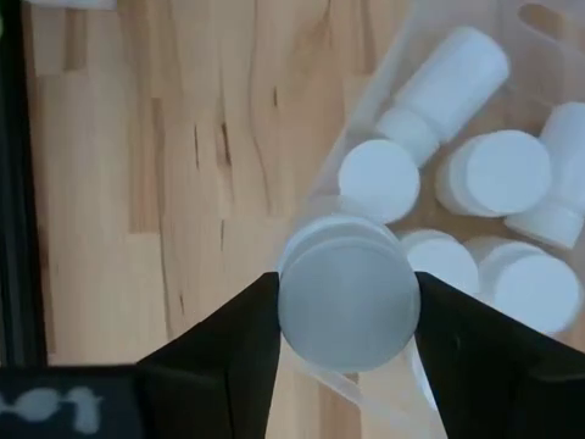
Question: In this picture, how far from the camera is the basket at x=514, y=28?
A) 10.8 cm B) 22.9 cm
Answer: B

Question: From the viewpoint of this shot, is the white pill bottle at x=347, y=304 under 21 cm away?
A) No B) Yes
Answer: B

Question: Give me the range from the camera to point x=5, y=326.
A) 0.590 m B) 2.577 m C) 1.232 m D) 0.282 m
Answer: D

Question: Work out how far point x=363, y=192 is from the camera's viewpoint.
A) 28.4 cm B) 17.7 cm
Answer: B

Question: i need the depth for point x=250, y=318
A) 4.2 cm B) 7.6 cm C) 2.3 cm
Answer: B

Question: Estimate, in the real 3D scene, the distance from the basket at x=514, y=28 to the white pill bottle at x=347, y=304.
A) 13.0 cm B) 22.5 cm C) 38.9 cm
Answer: B

